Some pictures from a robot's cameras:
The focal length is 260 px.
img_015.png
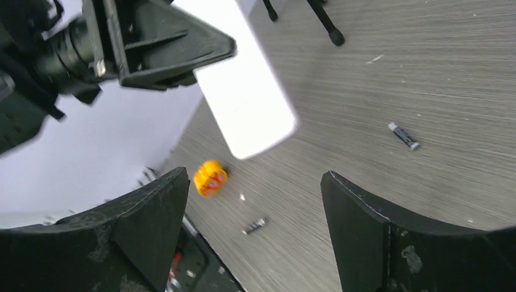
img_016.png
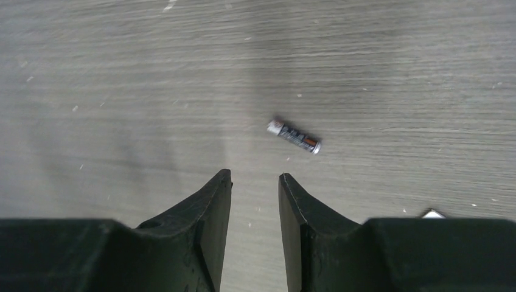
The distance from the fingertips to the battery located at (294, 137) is 0.062 metres.
